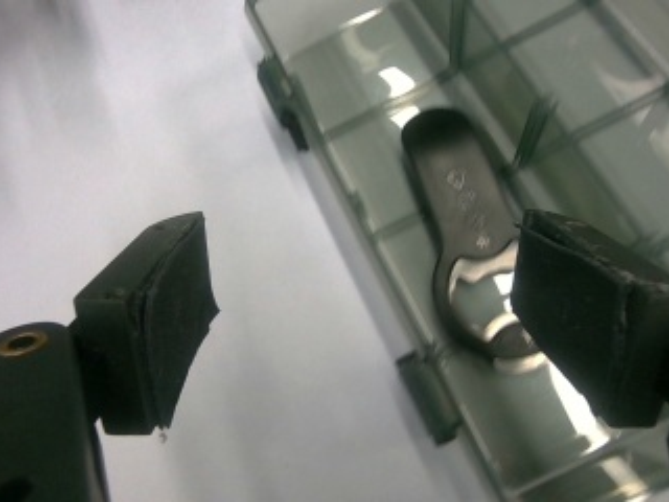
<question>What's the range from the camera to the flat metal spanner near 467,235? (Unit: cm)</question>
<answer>Roughly 16 cm</answer>
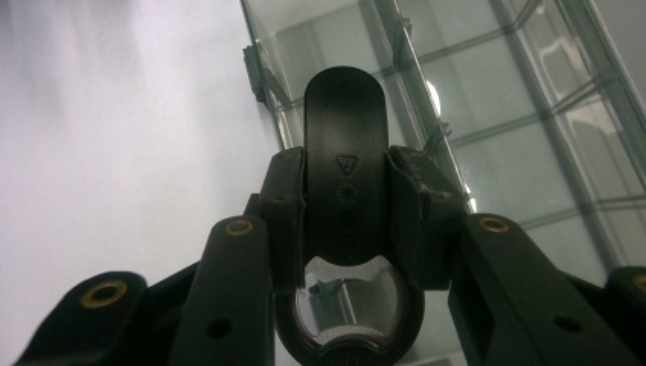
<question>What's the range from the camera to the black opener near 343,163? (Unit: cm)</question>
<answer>Roughly 9 cm</answer>
